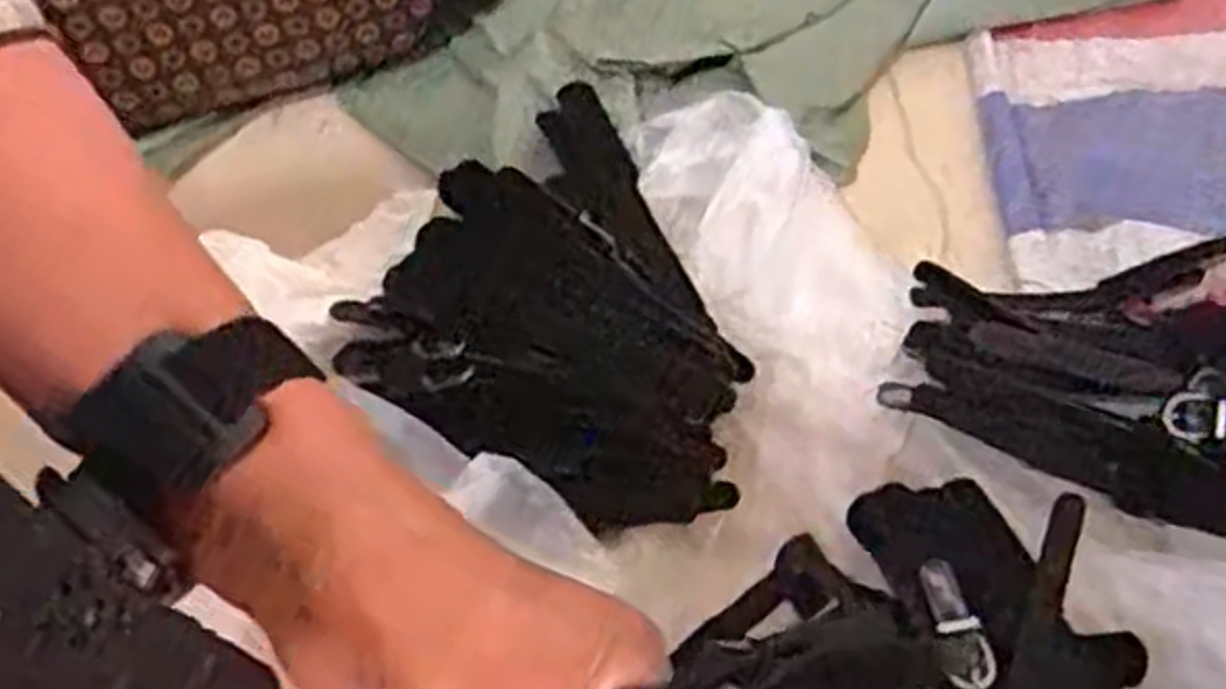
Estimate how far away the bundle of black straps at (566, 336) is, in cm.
49.9
